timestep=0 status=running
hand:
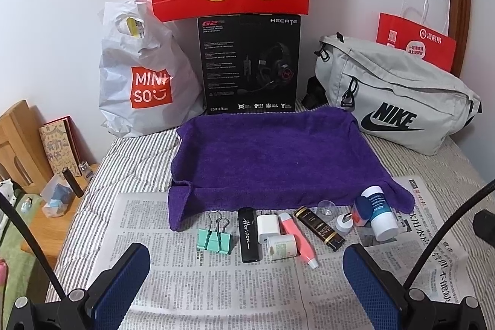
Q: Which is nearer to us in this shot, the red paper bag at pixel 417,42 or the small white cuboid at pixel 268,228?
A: small white cuboid
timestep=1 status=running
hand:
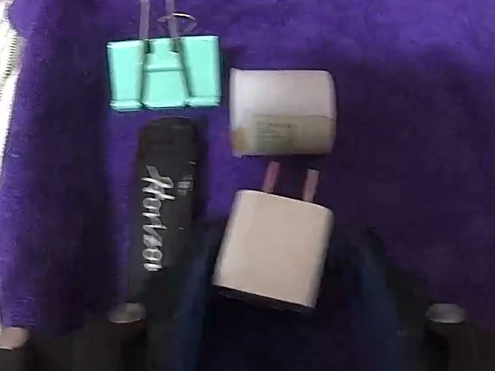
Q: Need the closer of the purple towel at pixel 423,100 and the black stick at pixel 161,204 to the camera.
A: black stick
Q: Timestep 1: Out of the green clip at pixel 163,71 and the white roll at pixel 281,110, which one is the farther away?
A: green clip
